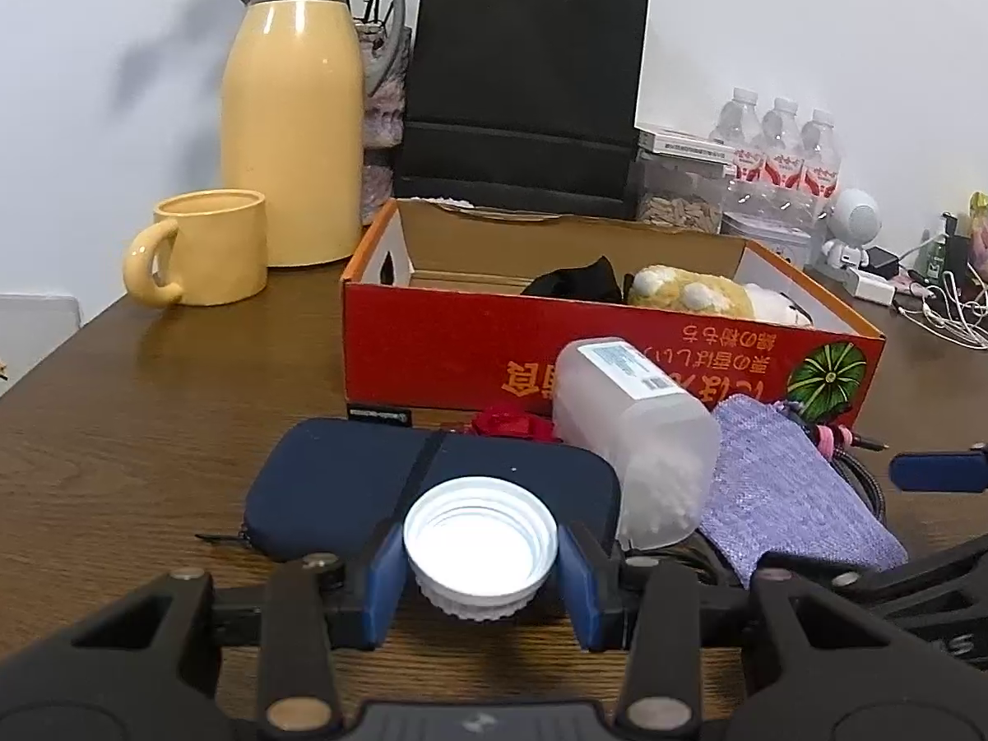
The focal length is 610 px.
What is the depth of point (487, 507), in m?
0.15
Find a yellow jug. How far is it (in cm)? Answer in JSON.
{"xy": [290, 125], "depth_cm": 47.3}
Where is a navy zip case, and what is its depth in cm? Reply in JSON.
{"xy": [349, 483], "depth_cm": 21.7}
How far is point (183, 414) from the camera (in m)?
0.31
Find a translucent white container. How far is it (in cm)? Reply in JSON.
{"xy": [636, 430], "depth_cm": 22.7}
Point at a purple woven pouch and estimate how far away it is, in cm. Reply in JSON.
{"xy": [794, 497], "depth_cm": 25.8}
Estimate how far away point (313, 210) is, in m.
0.52
